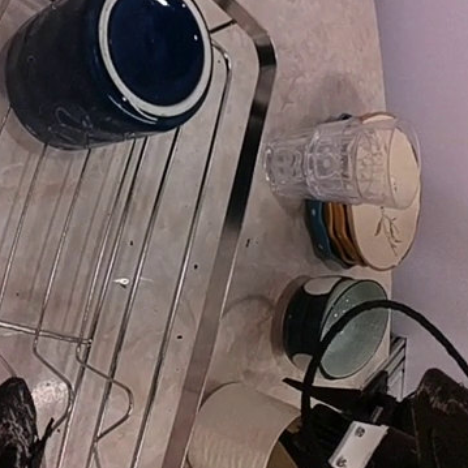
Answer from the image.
Aim at the navy mug at 110,64 image vertical direction = Up
the navy mug at 110,64 sideways correction = 4.7 cm to the left
TCP to the navy mug at 110,64 along tool axis = 12.9 cm
